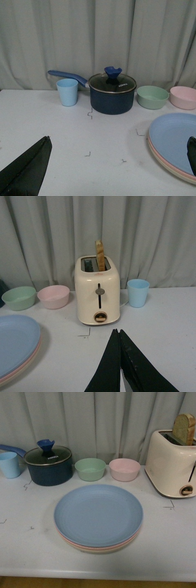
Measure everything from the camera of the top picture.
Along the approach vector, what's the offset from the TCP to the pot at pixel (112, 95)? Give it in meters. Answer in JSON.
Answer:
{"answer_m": 0.386}
